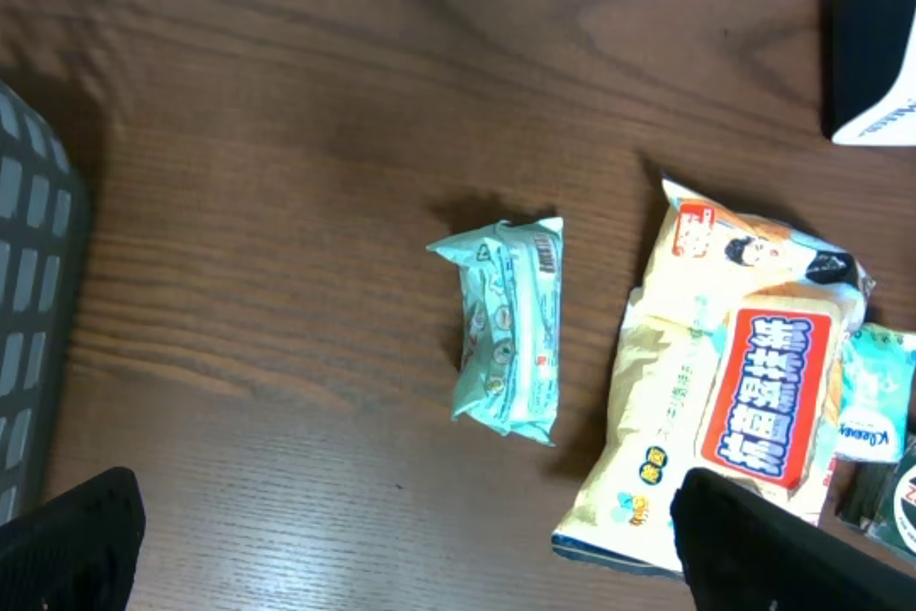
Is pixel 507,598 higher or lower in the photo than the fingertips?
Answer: lower
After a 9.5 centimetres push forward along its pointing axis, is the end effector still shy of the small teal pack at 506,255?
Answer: yes
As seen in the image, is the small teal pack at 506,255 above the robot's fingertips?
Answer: yes
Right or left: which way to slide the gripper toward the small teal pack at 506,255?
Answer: right
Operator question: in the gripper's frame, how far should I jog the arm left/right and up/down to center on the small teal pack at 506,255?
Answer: right 5.3 centimetres and down 2.8 centimetres
